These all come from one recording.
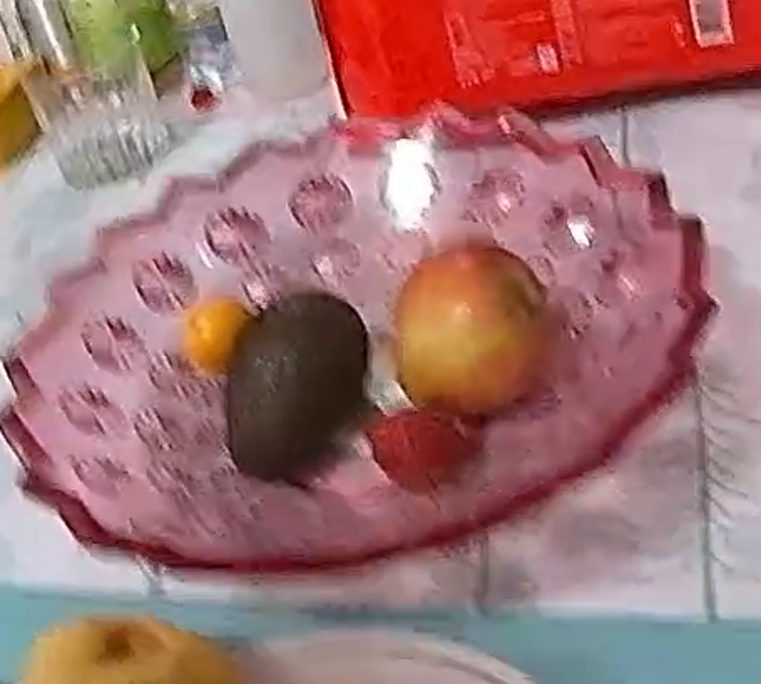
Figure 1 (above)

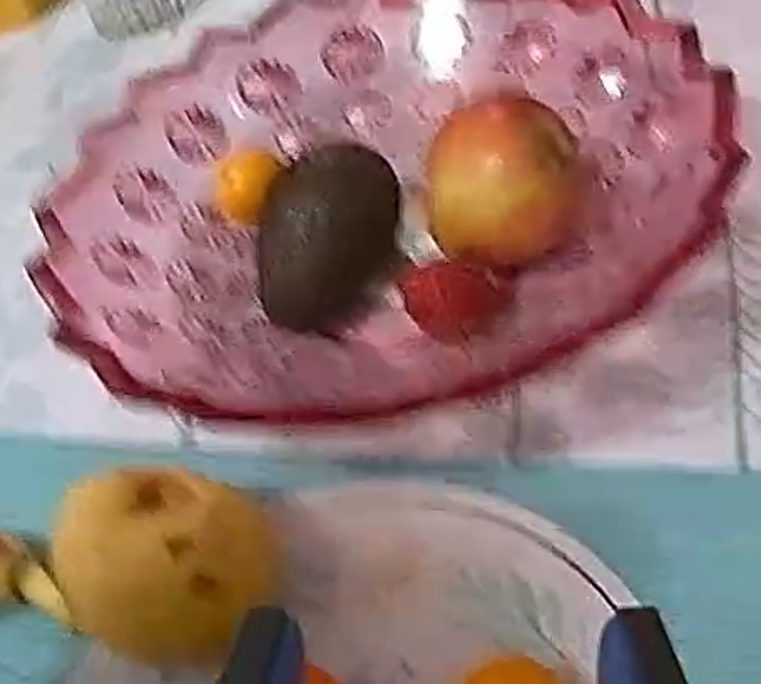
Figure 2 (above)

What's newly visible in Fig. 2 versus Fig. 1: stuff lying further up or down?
down
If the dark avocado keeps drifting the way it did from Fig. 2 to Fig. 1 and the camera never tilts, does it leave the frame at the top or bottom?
bottom
